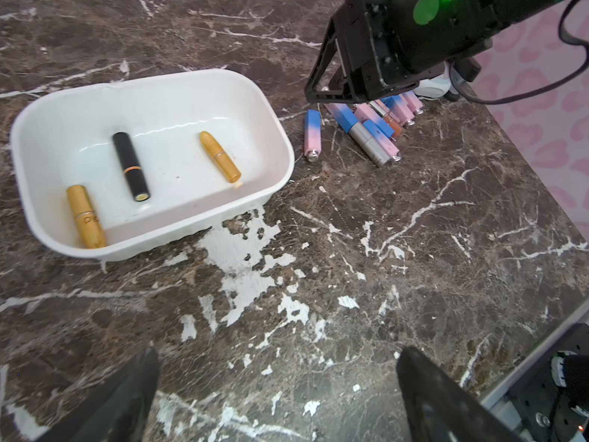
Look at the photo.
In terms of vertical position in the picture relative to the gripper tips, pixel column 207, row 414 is further down.
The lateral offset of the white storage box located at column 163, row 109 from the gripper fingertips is 14.0 centimeters to the left.
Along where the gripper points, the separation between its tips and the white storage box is 26.4 centimeters.
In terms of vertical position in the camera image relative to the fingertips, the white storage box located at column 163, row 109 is further up.
